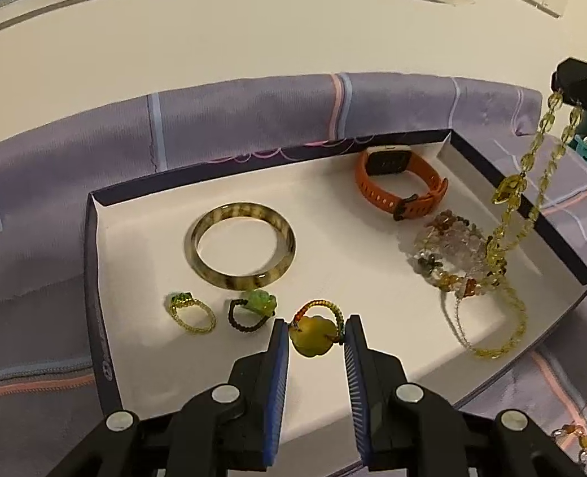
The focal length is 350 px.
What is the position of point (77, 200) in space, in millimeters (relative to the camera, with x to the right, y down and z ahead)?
(-163, -29, 224)

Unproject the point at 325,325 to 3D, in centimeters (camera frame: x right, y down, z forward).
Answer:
(1.1, 3.2, 12.3)

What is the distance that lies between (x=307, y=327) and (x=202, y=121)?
207 millimetres

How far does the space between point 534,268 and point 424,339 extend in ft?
0.41

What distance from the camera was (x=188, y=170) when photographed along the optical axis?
0.690 ft

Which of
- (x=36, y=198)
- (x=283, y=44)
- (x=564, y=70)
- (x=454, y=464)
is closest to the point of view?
(x=454, y=464)

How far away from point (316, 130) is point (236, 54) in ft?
0.34

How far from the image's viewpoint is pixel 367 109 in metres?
0.32

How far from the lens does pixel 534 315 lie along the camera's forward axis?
0.622 feet

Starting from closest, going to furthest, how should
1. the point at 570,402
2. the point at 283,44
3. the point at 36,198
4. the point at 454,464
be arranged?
the point at 454,464
the point at 570,402
the point at 36,198
the point at 283,44

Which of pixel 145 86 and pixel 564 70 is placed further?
pixel 145 86

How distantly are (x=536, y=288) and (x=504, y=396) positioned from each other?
0.316 feet

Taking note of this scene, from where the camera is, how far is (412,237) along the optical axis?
22.6cm

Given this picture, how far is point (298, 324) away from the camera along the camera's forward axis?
0.407ft

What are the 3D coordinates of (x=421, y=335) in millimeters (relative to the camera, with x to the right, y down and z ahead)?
(71, 54, 178)

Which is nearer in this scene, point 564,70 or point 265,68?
point 564,70

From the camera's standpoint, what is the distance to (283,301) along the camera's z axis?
0.608 ft

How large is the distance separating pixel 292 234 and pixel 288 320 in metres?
0.05

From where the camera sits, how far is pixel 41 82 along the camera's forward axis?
0.642 feet

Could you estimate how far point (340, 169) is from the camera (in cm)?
25.7

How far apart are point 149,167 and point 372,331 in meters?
0.21

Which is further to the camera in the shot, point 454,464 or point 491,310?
point 491,310

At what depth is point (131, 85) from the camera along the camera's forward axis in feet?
0.78
